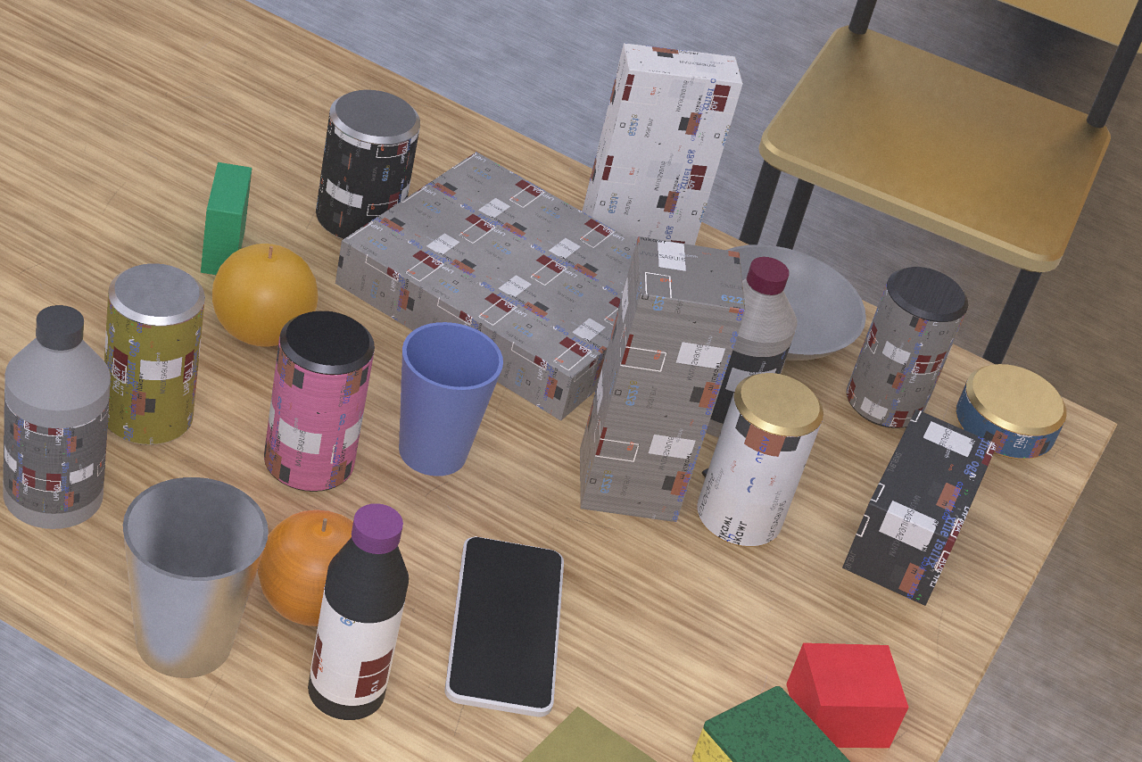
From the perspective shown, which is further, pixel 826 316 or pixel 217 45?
pixel 217 45

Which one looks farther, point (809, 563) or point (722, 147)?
point (722, 147)

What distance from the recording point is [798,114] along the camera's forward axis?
2.82 meters

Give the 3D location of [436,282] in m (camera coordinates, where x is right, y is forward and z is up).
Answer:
(-0.106, 1.581, 0.078)

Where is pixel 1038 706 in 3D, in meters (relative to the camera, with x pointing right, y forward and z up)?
(0.628, 2.694, -0.437)

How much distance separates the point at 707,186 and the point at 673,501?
325mm

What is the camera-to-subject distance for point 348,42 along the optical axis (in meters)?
3.58

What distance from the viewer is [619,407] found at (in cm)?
142.1

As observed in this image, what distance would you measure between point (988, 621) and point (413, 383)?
460 mm

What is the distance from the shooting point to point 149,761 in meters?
2.35

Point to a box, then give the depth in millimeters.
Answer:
(660,377), 1402 millimeters

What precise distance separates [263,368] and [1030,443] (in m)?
0.61

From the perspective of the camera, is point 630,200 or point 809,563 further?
point 630,200

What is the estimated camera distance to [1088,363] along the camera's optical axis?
3.30m

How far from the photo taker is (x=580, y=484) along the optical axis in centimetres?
150.6

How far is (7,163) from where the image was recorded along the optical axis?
1.66 meters

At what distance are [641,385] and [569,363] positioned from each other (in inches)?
5.58

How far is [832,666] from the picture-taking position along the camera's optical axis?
135.8 centimetres
